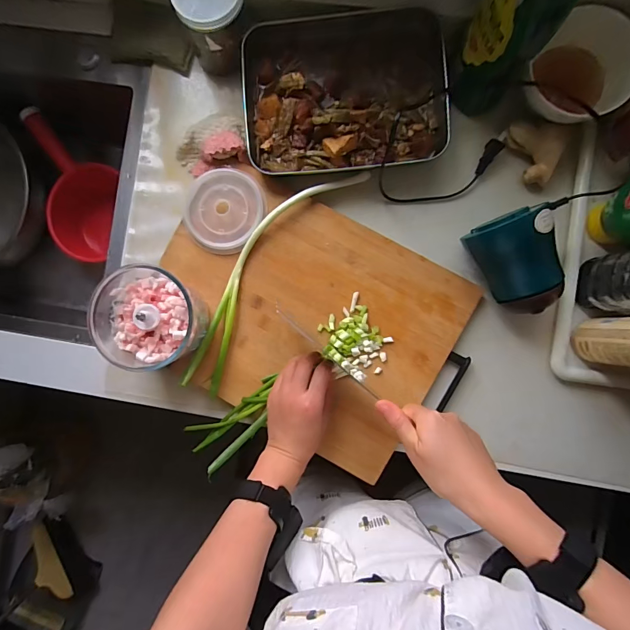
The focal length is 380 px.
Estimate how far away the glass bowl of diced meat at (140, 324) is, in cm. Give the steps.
Edges: (87, 317), (206, 317)
Actual size ≈ 14.8 cm
Size in pixels = 206 - 87 = 119 px
Distance = focal length × actual size / size in pixels = 380 × 14.8 / 119 = 47.3 cm
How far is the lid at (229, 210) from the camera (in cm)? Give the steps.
Edges: (223, 167), (223, 254)
Actual size ≈ 11.7 cm
Size in pixels = 254 - 167 = 87 px
Distance = focal length × actual size / size in pixels = 380 × 11.7 / 87 = 51.1 cm
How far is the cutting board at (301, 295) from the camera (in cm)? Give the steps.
Edges: (170, 238), (433, 386)
Actual size ≈ 39.9 cm
Size in pixels = √((433 - 170)² + (386 - 238)²) = 302 px
Distance = focal length × actual size / size in pixels = 380 × 39.9 / 302 = 50.2 cm
